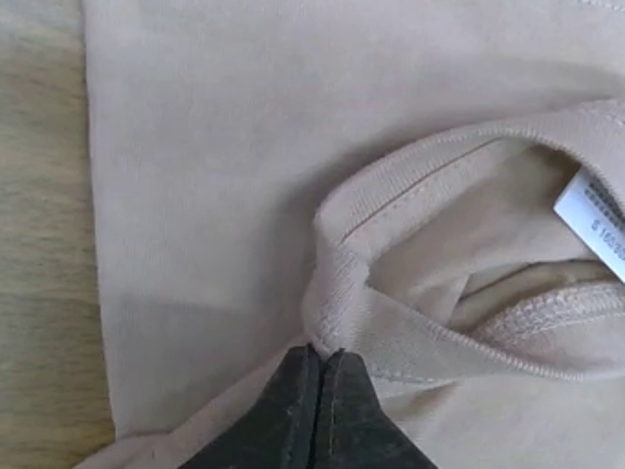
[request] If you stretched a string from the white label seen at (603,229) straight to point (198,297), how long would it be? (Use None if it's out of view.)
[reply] Approx. 0.087 m.
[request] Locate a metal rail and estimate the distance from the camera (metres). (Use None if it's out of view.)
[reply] None
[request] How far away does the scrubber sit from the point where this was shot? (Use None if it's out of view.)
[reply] None
